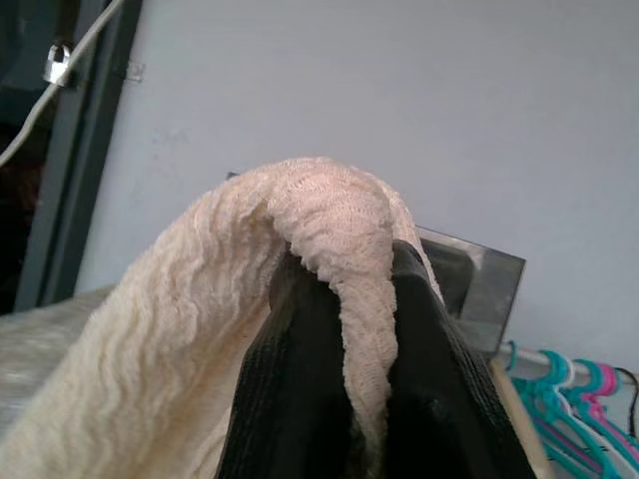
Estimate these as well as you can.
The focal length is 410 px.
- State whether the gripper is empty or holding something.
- Holding something
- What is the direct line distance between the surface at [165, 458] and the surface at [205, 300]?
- As the crow flies, the surface at [165, 458] to the surface at [205, 300] is 40 millimetres.
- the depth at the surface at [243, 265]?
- In this image, the depth of the surface at [243, 265] is roughly 89 millimetres.
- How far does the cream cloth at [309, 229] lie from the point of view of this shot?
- The camera is separated from the cream cloth at [309, 229] by 70 millimetres.
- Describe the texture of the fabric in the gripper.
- It has a crinkled, ribbed texture.
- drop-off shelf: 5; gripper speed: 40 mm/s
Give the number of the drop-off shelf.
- 5
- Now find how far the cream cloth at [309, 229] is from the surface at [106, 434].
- The surface at [106, 434] and the cream cloth at [309, 229] sit about 63 millimetres from each other.
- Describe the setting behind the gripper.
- Indoors, against a plain pale wall
